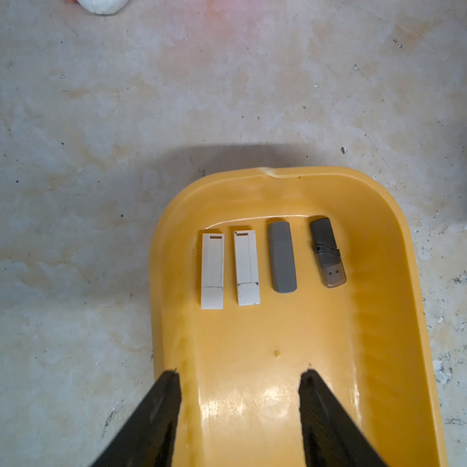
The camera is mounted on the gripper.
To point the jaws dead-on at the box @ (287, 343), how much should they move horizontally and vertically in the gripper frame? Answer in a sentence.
To line the gripper up with the box @ (287, 343) in its own frame, it should move 3.4 cm right and 8.3 cm down.
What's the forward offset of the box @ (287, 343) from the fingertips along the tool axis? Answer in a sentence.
The approach depth from the fingertips to the box @ (287, 343) is about 9.1 cm.
